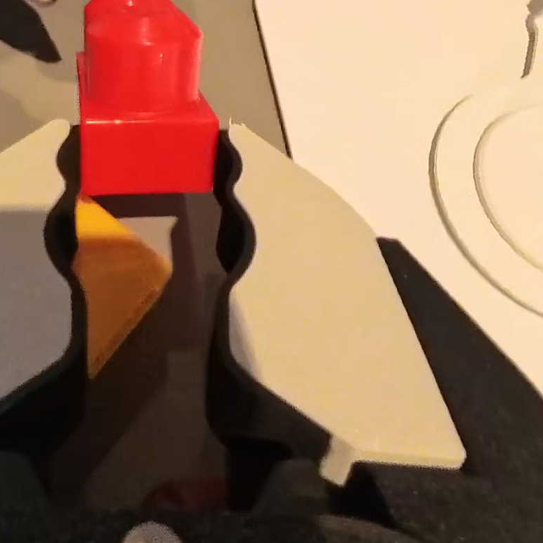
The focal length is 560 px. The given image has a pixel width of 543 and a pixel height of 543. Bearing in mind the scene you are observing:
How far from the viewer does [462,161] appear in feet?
0.64

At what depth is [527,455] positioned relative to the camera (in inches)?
3.00

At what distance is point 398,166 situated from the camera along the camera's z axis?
195 millimetres

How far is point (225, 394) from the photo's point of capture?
0.08 meters

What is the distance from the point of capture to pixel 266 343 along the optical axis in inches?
3.15

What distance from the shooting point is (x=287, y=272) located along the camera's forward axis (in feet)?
0.30
